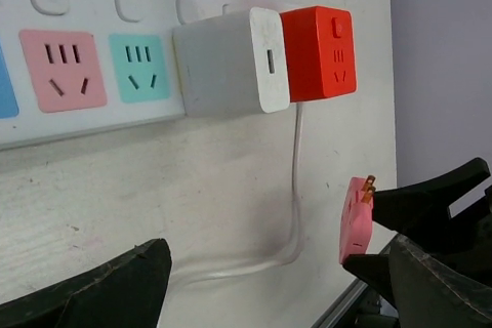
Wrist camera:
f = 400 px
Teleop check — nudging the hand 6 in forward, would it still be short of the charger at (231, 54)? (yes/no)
No.
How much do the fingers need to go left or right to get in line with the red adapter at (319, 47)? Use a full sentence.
The sideways correction needed to align the end effector with the red adapter at (319, 47) is 0.8 in to the right.
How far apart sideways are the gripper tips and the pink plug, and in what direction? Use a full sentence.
To be in line with the pink plug, the fingertips should slide 2.2 in to the right.
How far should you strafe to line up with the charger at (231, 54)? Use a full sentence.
The lateral shift required before the jaws line up with the charger at (231, 54) is 1.1 in to the left.
